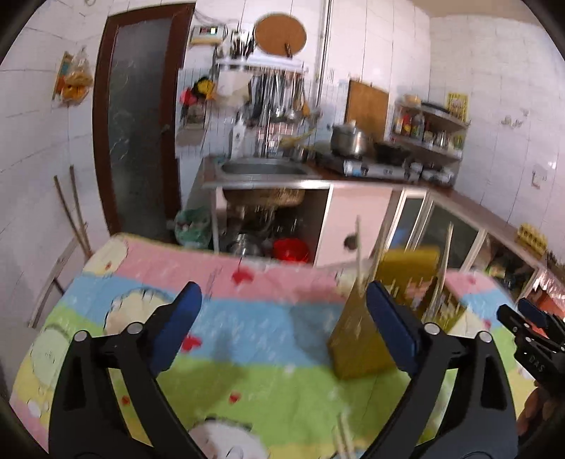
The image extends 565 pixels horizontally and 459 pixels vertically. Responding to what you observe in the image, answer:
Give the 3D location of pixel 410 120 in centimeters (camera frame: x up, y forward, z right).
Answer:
(95.6, 157.8, 117.0)

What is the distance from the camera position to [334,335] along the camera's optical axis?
275 mm

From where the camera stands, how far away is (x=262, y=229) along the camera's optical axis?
1415 mm

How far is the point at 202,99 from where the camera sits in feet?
3.447

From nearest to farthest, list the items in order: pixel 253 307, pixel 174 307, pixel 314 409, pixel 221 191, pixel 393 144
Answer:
pixel 174 307 → pixel 314 409 → pixel 253 307 → pixel 221 191 → pixel 393 144

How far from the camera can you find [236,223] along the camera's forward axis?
1.535m

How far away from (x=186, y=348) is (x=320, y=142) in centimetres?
154.8

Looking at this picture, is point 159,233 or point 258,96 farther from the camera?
point 159,233

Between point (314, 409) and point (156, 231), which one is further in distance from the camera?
point (156, 231)

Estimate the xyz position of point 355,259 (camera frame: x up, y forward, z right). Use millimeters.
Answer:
(-255, 1526, 529)

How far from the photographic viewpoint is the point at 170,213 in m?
1.441

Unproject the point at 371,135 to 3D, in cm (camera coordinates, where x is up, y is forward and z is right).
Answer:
(75.4, 162.0, 74.3)

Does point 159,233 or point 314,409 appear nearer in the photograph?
point 314,409

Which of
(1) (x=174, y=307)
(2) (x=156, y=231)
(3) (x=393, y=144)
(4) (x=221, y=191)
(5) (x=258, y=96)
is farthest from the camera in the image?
(2) (x=156, y=231)

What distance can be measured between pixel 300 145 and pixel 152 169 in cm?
104.5

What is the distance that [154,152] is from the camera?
3.984 ft

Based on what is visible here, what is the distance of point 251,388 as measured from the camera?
0.214 m

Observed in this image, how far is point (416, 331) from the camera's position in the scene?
0.217 ft

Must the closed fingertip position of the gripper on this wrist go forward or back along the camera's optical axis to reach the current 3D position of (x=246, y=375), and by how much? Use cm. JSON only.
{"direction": "forward", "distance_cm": 9.8}

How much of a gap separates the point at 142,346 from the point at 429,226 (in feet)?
5.903

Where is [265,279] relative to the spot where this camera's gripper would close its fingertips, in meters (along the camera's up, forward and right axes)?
(-0.064, 0.259, -0.032)

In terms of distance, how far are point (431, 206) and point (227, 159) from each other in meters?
1.488

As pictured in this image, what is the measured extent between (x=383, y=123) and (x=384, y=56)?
25.35 inches

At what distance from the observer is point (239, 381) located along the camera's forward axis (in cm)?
22.0

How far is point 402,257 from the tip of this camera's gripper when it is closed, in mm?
174

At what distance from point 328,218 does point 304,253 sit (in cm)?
27.0

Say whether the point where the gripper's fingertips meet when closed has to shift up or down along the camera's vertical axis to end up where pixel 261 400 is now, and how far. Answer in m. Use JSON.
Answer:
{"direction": "down", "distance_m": 0.179}
